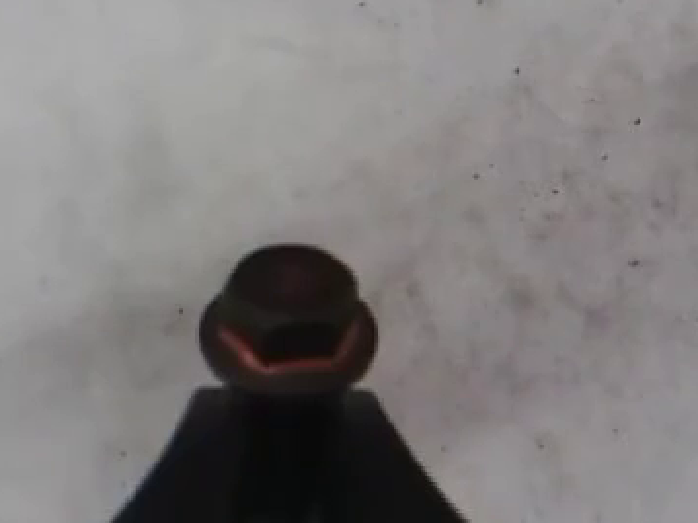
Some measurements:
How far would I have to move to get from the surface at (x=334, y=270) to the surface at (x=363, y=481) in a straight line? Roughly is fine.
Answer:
2 cm.
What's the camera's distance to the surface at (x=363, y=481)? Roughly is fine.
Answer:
9 cm.
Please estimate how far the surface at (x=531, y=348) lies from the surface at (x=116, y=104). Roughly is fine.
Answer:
14 cm.
